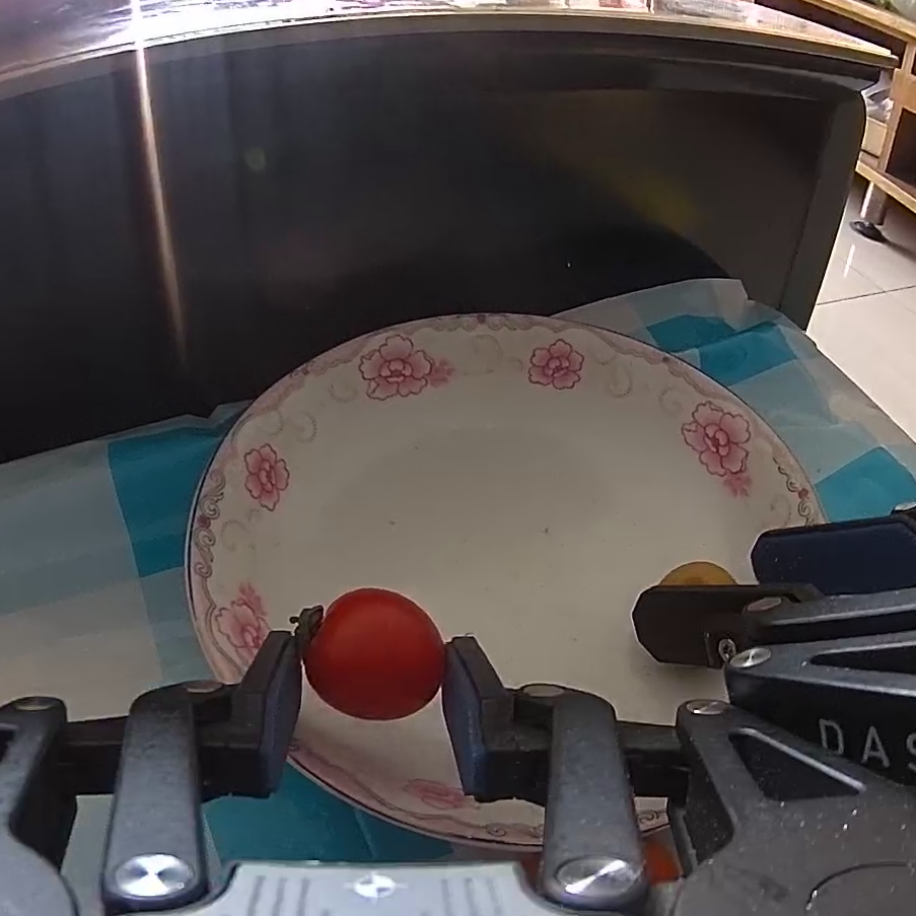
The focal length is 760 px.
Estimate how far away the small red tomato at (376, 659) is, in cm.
14.5
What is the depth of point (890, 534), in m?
0.140
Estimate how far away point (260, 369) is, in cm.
25.9
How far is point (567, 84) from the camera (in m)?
0.218
